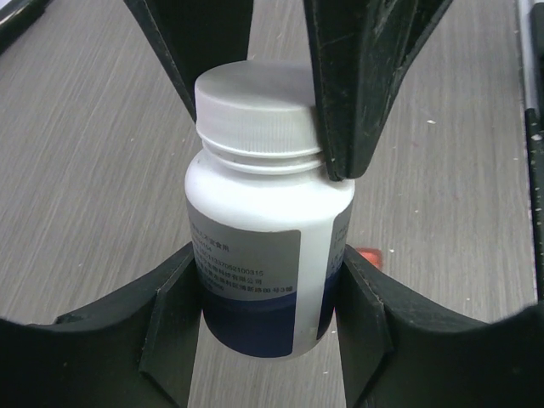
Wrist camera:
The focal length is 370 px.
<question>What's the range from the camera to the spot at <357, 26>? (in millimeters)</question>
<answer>Around 61 millimeters</answer>
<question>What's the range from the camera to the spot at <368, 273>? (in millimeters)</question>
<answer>Around 106 millimeters</answer>
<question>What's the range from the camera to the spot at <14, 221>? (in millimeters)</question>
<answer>Around 409 millimeters</answer>
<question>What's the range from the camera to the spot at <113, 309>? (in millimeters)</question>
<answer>Around 78 millimeters</answer>
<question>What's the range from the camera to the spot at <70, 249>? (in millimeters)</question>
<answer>Around 388 millimeters</answer>
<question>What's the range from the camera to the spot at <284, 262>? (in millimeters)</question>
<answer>Around 97 millimeters</answer>
